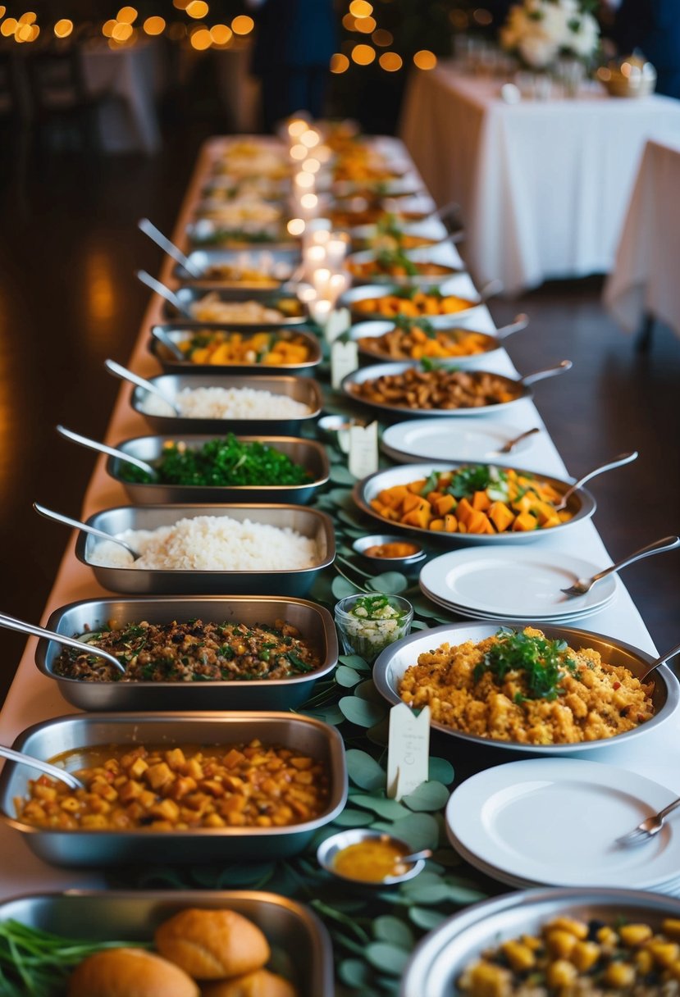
How long is the stainless steel serving tray at pixel (190,691) please? In cm, please. Digits only.
34

Please tell me the depth of the ground meat dish at pixel (191,653) as seen from the camera. In cm, please. Digits only.
182

how long the bread roll at pixel (212,943) in real life
In cm, please. Digits only.
10

How far is the white ceramic plate at pixel (513,581) from the bread roll at pixel (212,943)? In cm, please. Digits only.
79

